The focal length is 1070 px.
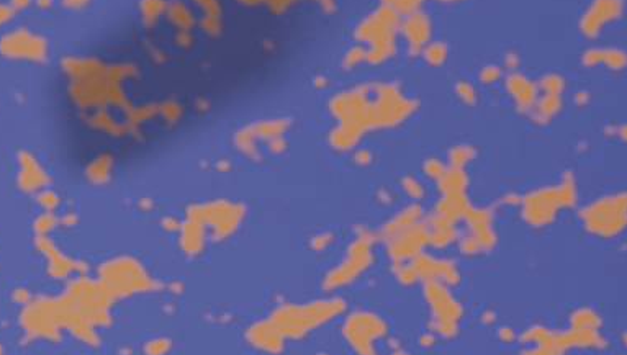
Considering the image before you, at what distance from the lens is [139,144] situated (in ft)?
0.43

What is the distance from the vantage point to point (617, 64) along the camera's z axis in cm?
12.1

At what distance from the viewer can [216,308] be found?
14.2 cm

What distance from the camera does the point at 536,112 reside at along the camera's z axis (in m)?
0.12

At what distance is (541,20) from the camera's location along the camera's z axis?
0.390ft

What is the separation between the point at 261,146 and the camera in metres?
0.13
